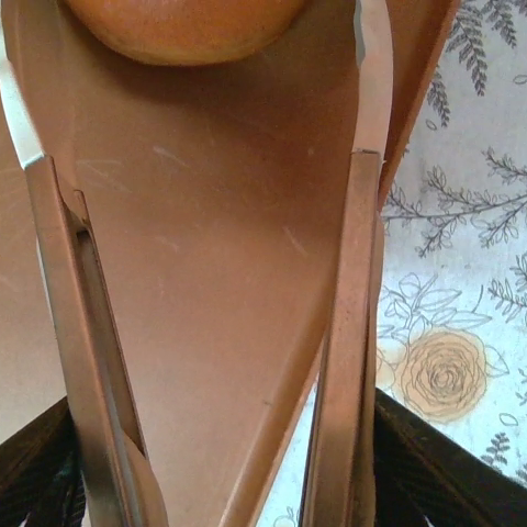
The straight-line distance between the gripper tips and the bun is 107 mm.
